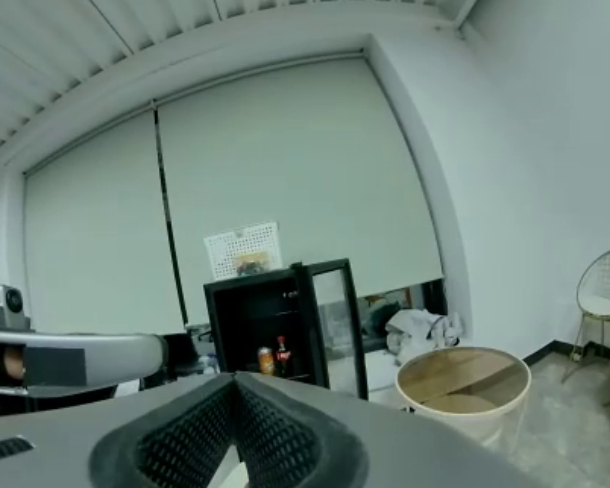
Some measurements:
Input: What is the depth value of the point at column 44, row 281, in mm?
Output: 1181 millimetres or so.
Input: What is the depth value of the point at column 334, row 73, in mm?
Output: 1615 millimetres or so.
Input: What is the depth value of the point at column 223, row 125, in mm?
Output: 1480 millimetres or so.
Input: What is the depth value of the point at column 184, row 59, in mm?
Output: 1275 millimetres or so.
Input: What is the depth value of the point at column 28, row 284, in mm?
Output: 1145 millimetres or so.
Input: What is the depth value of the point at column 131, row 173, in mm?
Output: 1373 millimetres or so.
